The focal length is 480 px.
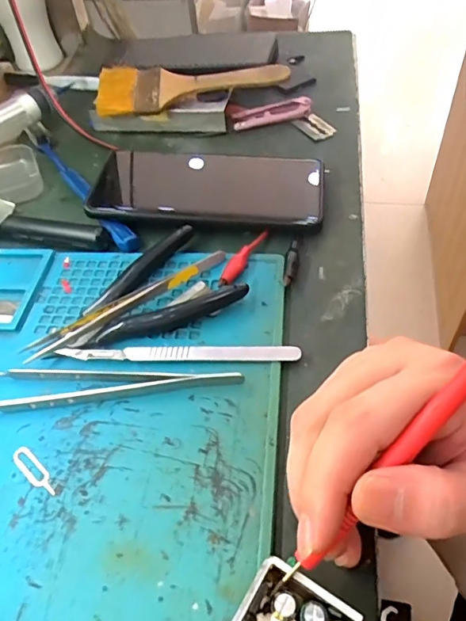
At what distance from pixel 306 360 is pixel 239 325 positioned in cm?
4.4

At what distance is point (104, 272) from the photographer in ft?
1.056

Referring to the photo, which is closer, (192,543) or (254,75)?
(192,543)

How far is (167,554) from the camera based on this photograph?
209mm

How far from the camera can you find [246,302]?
29.4 centimetres

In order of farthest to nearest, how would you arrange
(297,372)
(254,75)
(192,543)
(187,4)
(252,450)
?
(187,4), (254,75), (297,372), (252,450), (192,543)

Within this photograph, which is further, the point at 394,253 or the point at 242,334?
the point at 394,253

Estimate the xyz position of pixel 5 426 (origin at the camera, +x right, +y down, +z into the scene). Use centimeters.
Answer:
(-11.9, 6.1, 25.5)

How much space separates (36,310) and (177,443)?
133mm

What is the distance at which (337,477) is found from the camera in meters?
0.163

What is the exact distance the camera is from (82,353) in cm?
27.6

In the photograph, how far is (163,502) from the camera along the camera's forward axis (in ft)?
0.734

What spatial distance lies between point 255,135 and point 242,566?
32.8 centimetres

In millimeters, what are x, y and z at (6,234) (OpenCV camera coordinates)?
(-161, -55, 346)

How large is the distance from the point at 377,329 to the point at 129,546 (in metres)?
1.229

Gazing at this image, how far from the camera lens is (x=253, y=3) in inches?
77.13

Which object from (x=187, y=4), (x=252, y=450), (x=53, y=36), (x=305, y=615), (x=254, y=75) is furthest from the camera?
(x=187, y=4)

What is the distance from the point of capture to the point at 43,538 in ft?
0.717

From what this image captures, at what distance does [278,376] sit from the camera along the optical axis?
260 mm

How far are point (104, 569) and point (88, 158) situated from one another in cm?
32.8

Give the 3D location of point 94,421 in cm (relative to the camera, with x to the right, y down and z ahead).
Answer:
(-7.2, 5.8, 25.3)

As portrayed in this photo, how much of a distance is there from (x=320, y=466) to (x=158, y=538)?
0.301 feet

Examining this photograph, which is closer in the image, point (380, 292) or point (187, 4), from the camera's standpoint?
point (187, 4)
